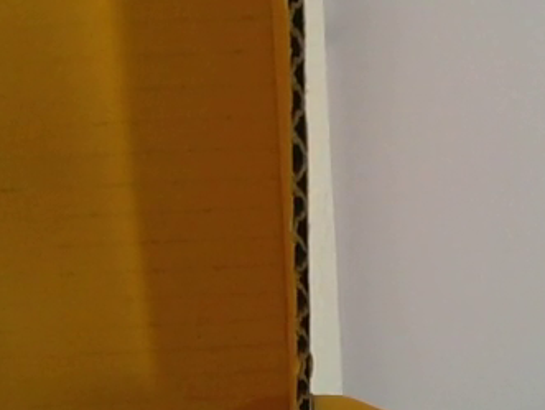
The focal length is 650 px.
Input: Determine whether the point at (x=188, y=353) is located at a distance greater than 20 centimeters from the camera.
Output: No.
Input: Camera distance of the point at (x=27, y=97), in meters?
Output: 0.097 meters.
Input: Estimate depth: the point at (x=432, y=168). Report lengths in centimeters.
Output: 47.2 centimeters.
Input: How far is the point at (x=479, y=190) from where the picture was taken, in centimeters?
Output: 46.6 centimeters.
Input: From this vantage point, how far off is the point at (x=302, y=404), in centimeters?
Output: 8.4 centimeters.
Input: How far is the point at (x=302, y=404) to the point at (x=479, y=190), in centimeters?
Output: 41.2 centimeters.
